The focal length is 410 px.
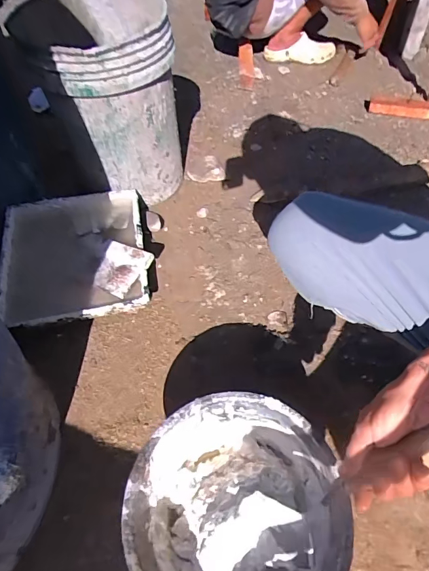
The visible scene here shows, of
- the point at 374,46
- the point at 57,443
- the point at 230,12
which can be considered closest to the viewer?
the point at 57,443

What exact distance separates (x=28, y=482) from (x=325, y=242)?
543 millimetres

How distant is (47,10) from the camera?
0.905m

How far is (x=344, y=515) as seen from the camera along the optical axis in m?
0.438

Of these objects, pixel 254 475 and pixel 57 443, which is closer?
pixel 254 475

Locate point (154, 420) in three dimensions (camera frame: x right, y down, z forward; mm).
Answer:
(-104, 237, 712)

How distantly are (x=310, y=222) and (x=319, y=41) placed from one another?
1506 millimetres

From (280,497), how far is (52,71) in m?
0.803

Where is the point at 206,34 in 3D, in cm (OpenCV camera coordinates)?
(-3.2, -117.7, 193.9)

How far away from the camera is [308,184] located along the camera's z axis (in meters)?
0.992

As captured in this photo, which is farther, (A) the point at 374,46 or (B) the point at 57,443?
(A) the point at 374,46

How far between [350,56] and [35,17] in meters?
1.249

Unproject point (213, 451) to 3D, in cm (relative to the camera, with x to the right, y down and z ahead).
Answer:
(-0.1, 25.5, 61.6)

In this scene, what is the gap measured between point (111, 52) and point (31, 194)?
40.0cm

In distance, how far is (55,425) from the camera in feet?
2.305

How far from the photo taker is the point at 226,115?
1331mm

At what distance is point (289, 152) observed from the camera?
115.9 centimetres

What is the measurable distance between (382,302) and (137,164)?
2.245 ft

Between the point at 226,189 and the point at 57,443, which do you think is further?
the point at 226,189

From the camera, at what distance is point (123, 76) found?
2.529 ft

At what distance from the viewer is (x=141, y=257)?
0.840 metres

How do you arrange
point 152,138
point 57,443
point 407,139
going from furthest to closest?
1. point 407,139
2. point 152,138
3. point 57,443

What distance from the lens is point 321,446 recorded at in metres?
0.483
